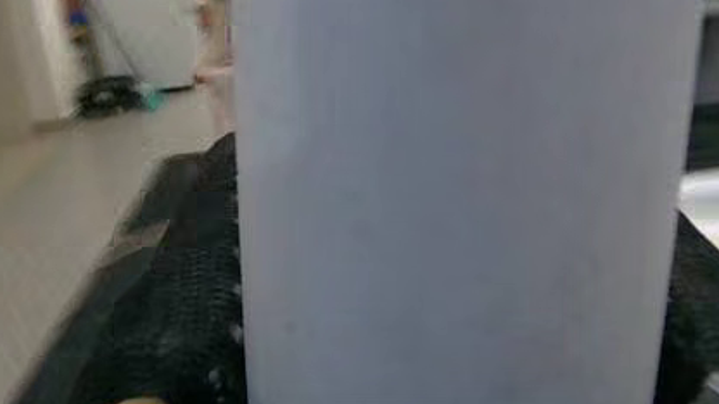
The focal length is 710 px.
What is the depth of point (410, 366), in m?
0.05
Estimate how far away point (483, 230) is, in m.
0.05
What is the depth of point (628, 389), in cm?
5.7
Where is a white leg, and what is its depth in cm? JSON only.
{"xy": [474, 128], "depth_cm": 5.4}
